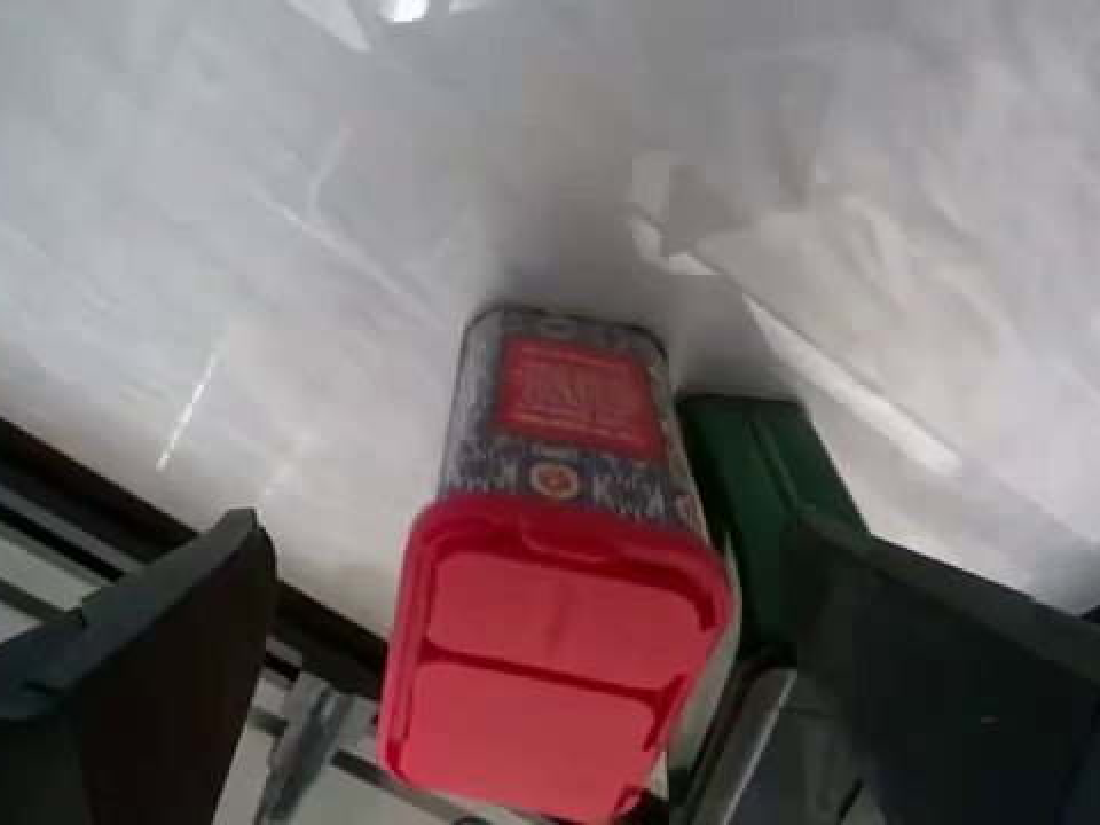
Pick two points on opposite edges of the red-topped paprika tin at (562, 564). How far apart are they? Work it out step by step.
True size ≈ 4.5 cm
Endpoints: (411, 532), (729, 601)
Size in pixels = √((729 - 411)² + (601 - 532)²) = 325 px
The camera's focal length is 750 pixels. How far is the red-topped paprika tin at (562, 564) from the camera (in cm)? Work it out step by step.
Depth = focal length · true size / size in pixels = 750 · 4.5 / 325 = 10.4 cm
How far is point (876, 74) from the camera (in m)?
0.136
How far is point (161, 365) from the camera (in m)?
0.192
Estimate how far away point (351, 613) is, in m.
0.232
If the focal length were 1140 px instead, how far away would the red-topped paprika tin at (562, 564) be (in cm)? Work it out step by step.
Depth = focal length · true size / size in pixels = 1140 · 4.5 / 325 = 15.8 cm
